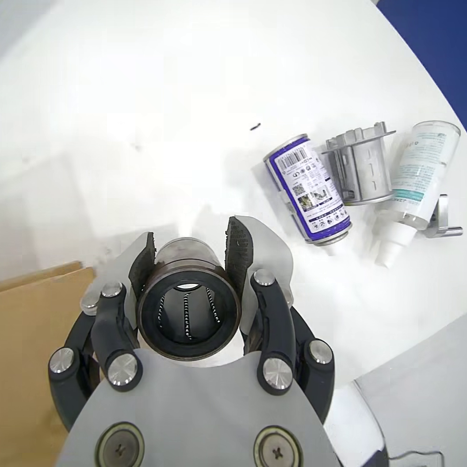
If you traced a finger across the picture starting from its right side, would it hit the purple-labelled spray can located at [308, 190] after the white tube bottle located at [417, 171]?
(1) yes (2) no
(1)

If a robot wrongly reported which side of the purple-labelled spray can located at [308, 190] the white tube bottle located at [417, 171] is on, what did it report, right or left?
(1) left (2) right
(1)

